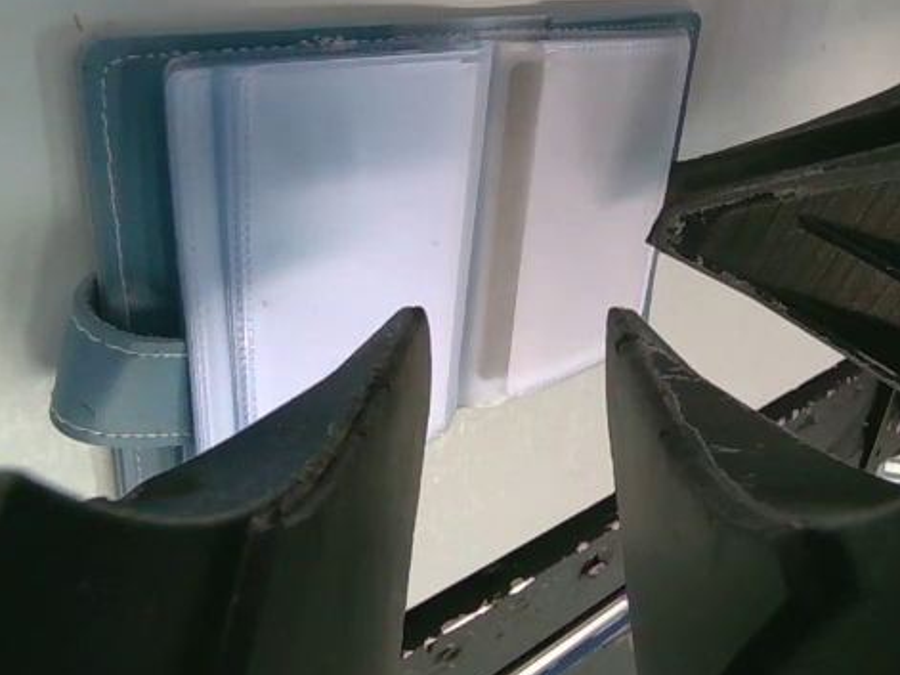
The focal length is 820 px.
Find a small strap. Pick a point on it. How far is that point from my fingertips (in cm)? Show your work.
Where the fingertips would meet: at (515, 325), depth ≈ 14.9 cm
Small strap: at (123, 400), depth ≈ 14.1 cm
Ahead = object depth - fingertip depth = 14.1 - 14.9 = -0.8 cm
Right of the fingertips ≈ -6.8 cm
Down from the fingertips ≈ 1.2 cm
Straight-line distance = sqrt(ahead^2 + right^2 + down^2) = sqrt((-0.8)^2 + (-6.8)^2 + 1.2^2) = 7.0 cm
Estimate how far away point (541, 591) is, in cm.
29.1
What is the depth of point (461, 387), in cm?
21.2
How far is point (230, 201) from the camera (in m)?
0.144
